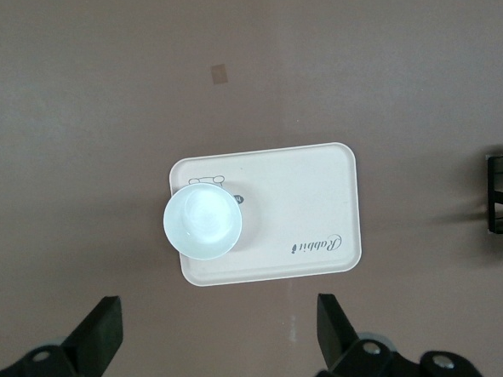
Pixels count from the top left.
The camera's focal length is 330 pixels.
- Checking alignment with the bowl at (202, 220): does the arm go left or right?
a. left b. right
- a
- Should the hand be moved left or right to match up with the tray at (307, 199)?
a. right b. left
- a
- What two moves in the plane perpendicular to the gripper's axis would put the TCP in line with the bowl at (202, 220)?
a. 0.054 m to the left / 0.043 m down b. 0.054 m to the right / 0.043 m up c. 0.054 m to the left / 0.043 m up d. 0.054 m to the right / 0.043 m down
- a
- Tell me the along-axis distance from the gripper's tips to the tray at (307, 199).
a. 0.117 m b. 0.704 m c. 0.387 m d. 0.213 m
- c
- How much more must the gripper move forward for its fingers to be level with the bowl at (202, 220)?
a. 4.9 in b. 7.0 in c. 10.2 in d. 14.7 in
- d
